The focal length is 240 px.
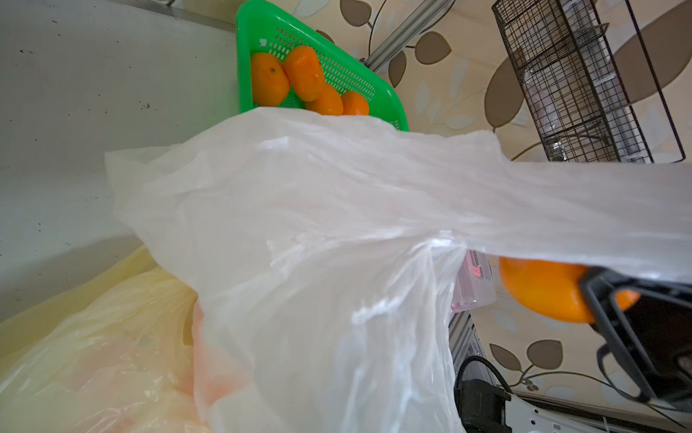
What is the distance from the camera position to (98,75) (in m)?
0.28

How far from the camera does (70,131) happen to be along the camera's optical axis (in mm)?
248

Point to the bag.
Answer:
(337, 244)

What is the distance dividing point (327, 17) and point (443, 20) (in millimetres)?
306

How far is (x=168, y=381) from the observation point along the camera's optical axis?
0.15m

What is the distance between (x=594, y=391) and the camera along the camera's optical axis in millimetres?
576

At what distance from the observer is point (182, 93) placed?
0.33 metres

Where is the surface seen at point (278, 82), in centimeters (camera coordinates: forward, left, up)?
(37.8, 10.5, 19.5)

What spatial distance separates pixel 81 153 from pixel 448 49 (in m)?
0.73

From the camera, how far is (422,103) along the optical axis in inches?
26.89

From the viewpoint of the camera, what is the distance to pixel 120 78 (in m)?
0.29

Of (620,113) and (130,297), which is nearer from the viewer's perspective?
(130,297)

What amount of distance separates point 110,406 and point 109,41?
368 millimetres

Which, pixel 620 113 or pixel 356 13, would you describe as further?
pixel 356 13

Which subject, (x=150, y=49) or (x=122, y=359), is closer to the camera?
(x=122, y=359)

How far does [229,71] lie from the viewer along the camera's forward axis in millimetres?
390

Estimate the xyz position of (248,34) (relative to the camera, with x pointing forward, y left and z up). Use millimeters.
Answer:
(355, 142, 250)

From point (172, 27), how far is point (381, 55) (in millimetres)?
534

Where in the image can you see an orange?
(543, 293)
